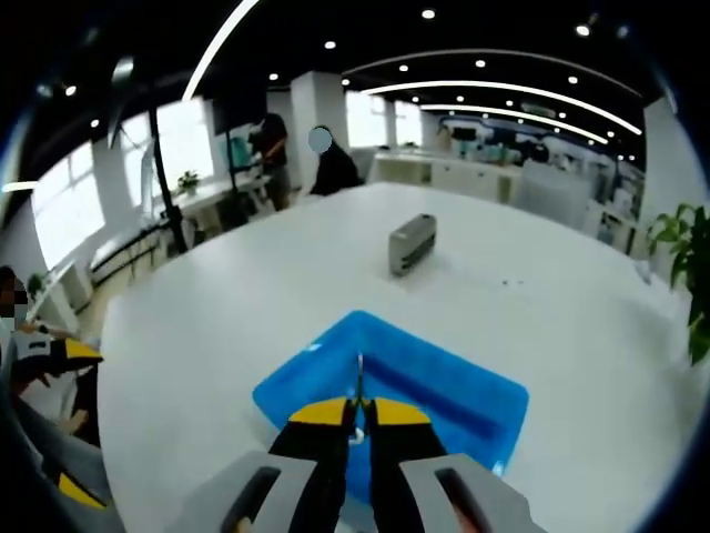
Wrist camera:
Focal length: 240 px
Identify whichever of the point at x=398, y=398 and the point at x=271, y=102 lies farther from the camera. Answer in a sentence.
Ranking the point at x=398, y=398 and the point at x=271, y=102 by depth, the farther comes out as the point at x=271, y=102.
What distance separates the point at x=335, y=247 from the camera? Answer in a sentence.
The depth at the point at x=335, y=247 is 46.0 cm.
Ranking the boxy blue container near x=457, y=395 and the point at x=456, y=245 by distance from the camera, which comes out farther? Answer in a sentence.
Of the boxy blue container near x=457, y=395 and the point at x=456, y=245, the more distant from the viewpoint is the point at x=456, y=245.
Which object lies further away from the lens, the point at x=521, y=438 or the point at x=517, y=114? Answer in a sentence.
Comparing the point at x=517, y=114 and the point at x=521, y=438, the more distant object is the point at x=517, y=114.
distance from the point at x=224, y=124 to the boxy blue container near x=457, y=395? Answer in a sentence.
A string stretched from the point at x=224, y=124 to the boxy blue container near x=457, y=395 would measure 195.5 cm.
Would you say the point at x=224, y=124 sits under 60 cm away from the camera?
no
